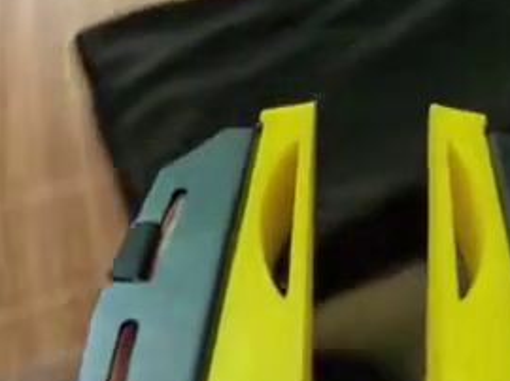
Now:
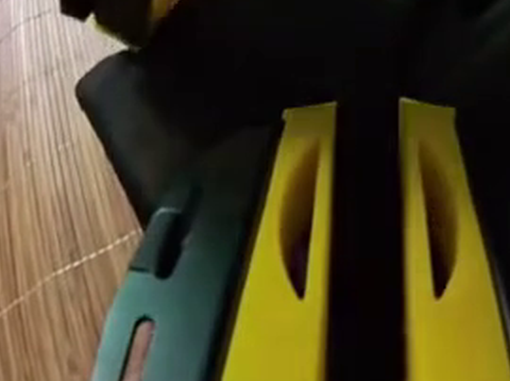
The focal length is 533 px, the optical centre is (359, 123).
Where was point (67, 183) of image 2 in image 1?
[58, 115]
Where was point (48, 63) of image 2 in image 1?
[50, 2]
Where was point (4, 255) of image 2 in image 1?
out of view
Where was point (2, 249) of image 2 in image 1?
out of view
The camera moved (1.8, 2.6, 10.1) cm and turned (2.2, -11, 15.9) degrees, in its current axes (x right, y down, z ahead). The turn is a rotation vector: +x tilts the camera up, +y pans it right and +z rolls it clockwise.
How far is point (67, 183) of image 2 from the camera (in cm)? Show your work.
Match in image 1: (58, 115)
Lens distortion: too large to triangulate
Estimated depth ≈ 22.2 cm
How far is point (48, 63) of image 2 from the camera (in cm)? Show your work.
Match in image 1: (50, 2)
Lens distortion: too large to triangulate
Estimated depth ≈ 28.0 cm
